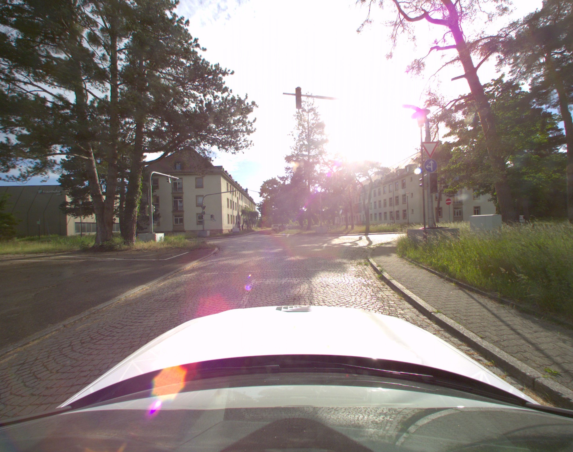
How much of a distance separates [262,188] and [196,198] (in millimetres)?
15376

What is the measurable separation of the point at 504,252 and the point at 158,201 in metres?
47.0

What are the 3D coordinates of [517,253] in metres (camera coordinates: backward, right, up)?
(-4.22, 4.48, -0.56)

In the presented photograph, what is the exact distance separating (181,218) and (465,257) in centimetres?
4860

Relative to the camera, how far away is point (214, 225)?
41.5m

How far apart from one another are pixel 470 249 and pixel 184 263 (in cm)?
991

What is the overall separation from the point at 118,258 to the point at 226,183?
37.1m

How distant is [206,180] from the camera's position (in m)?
41.4

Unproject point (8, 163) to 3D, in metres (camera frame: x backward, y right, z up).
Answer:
(-7.72, -10.18, 2.19)

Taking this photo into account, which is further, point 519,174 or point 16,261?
point 519,174

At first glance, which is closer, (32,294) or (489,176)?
(32,294)

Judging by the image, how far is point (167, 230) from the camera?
40.9 metres

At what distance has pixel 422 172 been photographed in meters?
7.89

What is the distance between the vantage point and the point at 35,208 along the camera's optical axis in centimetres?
3960

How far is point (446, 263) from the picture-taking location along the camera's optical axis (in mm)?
5640

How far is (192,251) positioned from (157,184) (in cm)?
3509

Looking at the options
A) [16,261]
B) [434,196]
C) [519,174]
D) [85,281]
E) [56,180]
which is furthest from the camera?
[434,196]

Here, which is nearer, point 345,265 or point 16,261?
point 345,265

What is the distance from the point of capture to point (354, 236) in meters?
24.0

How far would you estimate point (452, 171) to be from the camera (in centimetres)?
2037

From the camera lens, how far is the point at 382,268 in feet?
22.0

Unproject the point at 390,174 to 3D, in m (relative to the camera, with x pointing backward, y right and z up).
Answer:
(-27.82, 13.03, 6.39)

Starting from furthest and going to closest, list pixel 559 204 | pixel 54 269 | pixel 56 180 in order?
pixel 559 204
pixel 56 180
pixel 54 269
